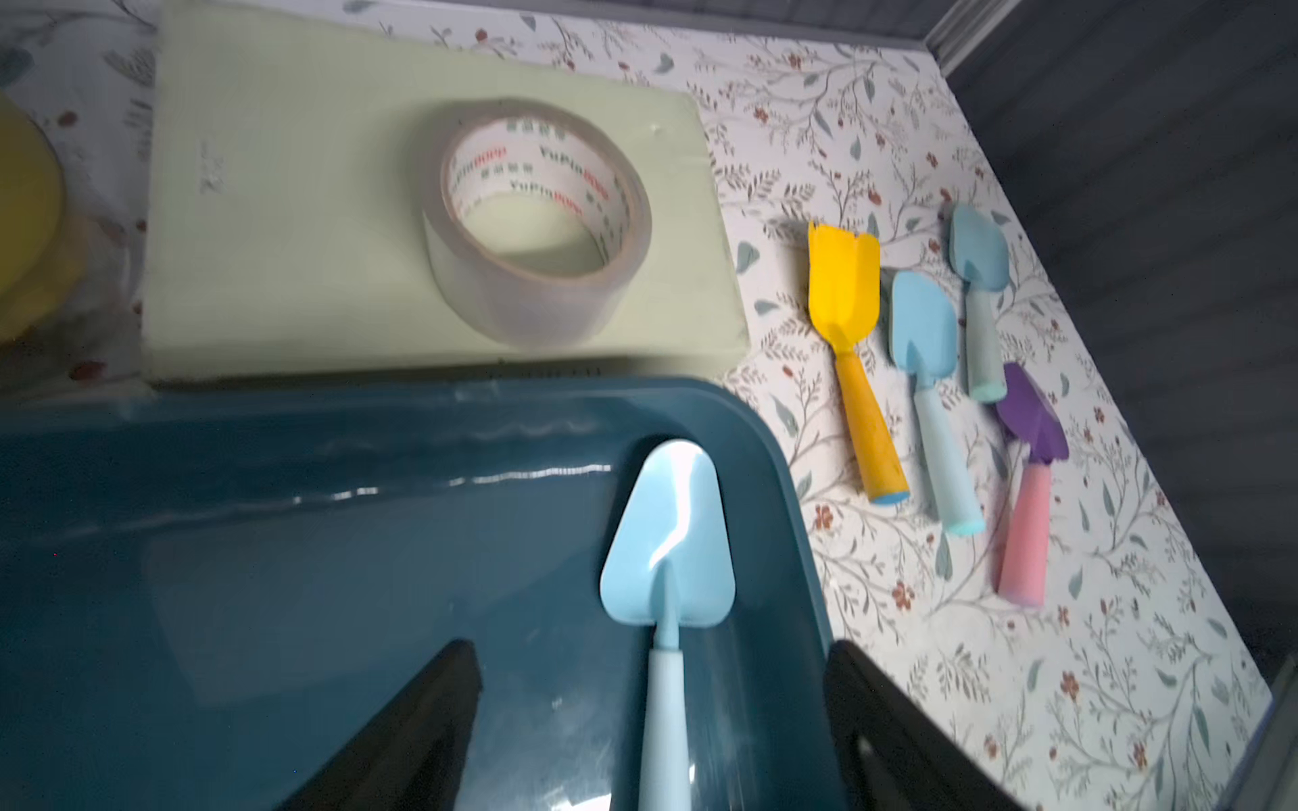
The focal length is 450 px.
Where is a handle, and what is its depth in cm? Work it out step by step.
Position in the image: (872, 440)
Endpoints: (839, 355), (892, 503)
Span in the image = √((892 − 839)² + (503 − 355)²) = 157 px
Actual span ≈ 10.4 cm
Distance from the camera = focal length × actual span ÷ span in the image = 450 × 10.4 ÷ 157 = 29.8 cm
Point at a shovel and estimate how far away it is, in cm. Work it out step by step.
Position in the image: (921, 336)
Endpoints: (914, 272), (951, 533)
Span in the image = √((951 − 914)² + (533 − 272)²) = 264 px
Actual span ≈ 20.0 cm
Distance from the camera = focal length × actual span ÷ span in the image = 450 × 20.0 ÷ 264 = 34.1 cm
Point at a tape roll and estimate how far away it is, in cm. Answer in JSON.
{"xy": [511, 144], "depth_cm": 21.4}
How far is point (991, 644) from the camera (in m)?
0.324
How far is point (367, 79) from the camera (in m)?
0.226
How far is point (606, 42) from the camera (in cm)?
35.5
